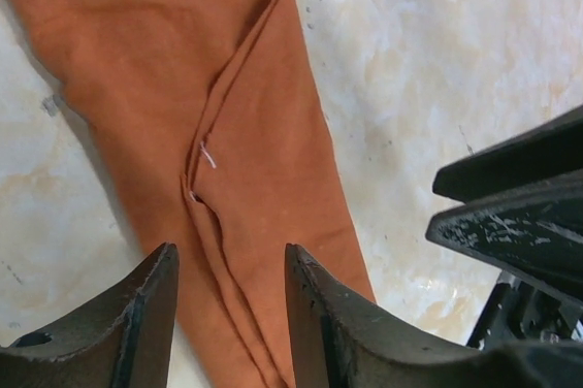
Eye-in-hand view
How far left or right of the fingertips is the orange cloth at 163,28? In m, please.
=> left: 0.024m
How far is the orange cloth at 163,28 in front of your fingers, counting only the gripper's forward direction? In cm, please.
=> roughly 7.0cm
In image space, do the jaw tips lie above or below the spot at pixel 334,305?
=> above
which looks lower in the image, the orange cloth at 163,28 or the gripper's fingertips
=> the gripper's fingertips
